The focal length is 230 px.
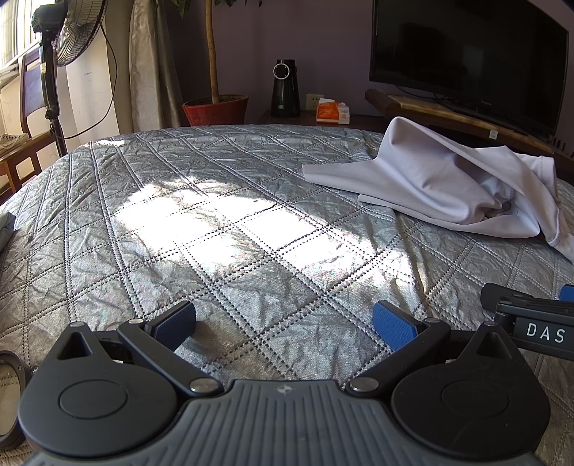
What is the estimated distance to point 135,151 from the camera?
1.073ft

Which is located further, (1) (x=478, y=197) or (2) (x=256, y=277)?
(1) (x=478, y=197)

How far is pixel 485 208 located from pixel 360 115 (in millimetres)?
899

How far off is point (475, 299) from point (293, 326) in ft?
0.426

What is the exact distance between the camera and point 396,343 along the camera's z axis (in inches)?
3.93

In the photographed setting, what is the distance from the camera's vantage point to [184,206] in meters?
0.212

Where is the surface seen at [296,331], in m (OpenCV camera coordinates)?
(0.005, 0.051, 0.124)

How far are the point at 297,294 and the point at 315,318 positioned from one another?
0.061 feet

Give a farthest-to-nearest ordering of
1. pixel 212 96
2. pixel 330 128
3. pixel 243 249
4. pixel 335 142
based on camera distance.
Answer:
pixel 212 96, pixel 330 128, pixel 335 142, pixel 243 249

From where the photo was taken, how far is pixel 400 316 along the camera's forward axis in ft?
0.328

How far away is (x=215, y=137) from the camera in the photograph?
13.97 inches

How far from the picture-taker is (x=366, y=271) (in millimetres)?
159

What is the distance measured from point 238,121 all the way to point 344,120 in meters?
0.391

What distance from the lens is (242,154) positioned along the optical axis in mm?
307

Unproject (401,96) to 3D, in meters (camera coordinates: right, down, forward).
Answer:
(0.447, -0.534, 0.812)

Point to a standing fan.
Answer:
[49,76]

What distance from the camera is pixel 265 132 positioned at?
0.371 m

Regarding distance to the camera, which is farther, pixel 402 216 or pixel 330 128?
pixel 330 128
